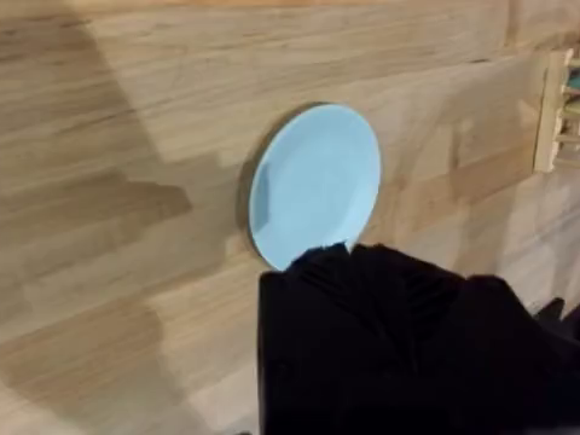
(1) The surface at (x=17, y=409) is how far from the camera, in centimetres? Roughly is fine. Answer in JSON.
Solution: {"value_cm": 21}
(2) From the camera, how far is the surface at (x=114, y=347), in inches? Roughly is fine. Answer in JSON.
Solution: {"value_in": 9}
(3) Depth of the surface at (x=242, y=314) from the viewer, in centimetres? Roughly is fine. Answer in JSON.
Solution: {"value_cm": 29}
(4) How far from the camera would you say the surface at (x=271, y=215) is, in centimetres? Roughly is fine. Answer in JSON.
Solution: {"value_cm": 28}
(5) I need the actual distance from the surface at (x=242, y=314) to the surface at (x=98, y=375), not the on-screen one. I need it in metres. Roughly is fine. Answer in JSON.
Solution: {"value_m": 0.10}
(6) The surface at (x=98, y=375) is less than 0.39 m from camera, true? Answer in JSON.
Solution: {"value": true}
